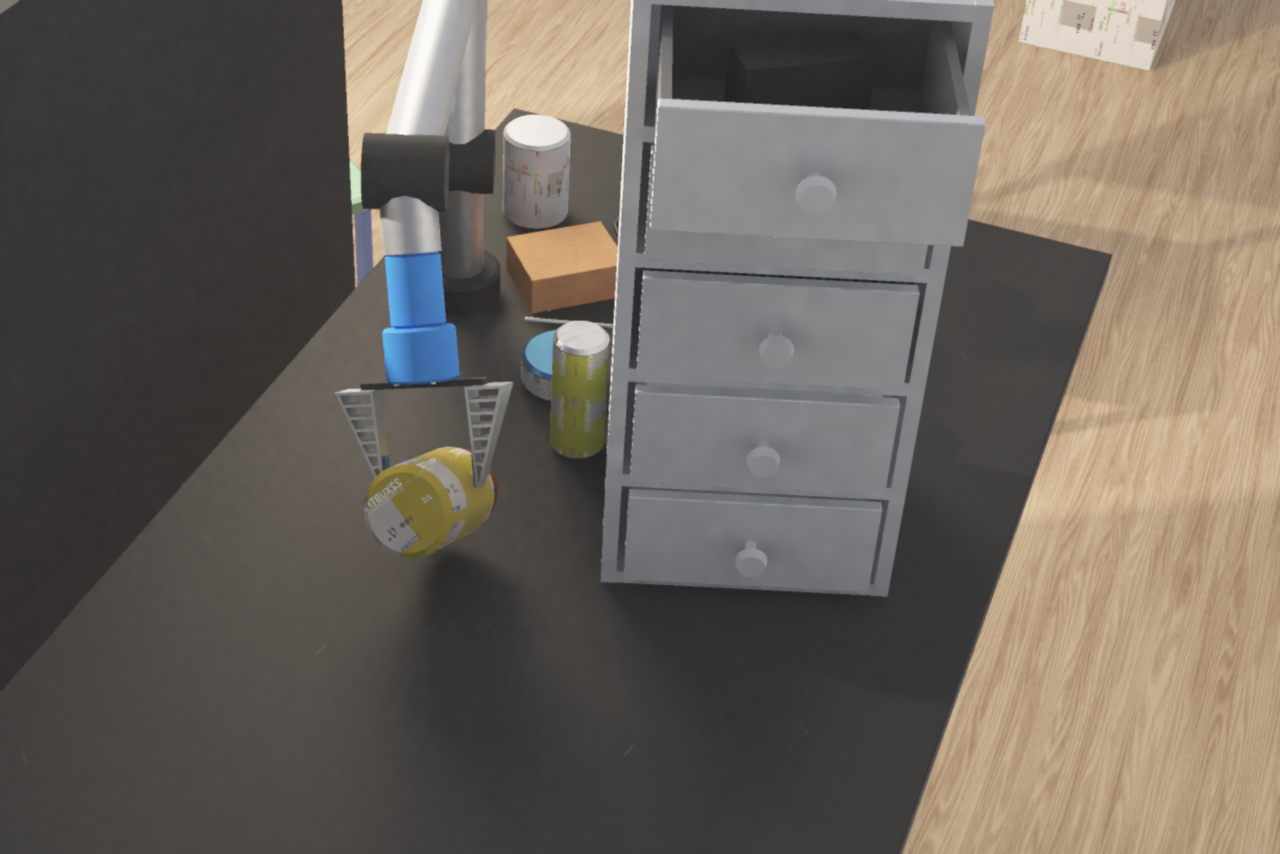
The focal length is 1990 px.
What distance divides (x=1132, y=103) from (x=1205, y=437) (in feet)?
3.880

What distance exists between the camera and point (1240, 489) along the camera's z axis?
11.240ft

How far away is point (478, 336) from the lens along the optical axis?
2085 millimetres

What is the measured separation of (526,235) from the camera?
2159mm

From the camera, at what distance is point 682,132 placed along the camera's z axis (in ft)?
4.417

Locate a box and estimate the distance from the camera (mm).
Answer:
(563, 266), 2117 mm

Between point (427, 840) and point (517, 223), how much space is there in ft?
2.858

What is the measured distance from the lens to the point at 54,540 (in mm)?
2156

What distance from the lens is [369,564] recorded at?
1809mm

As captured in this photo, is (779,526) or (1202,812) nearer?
(779,526)

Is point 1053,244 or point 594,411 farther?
point 1053,244

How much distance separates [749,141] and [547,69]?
3.150 meters

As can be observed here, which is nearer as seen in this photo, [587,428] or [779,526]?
[779,526]

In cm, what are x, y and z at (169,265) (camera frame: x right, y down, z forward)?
(-52.7, -18.1, 223.3)

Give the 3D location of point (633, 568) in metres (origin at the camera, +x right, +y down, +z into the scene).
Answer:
(-0.006, 0.126, 1.781)

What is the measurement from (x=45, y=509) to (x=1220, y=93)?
3191 mm

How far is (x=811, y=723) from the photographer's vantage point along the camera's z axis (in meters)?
1.687

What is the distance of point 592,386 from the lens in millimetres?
1881
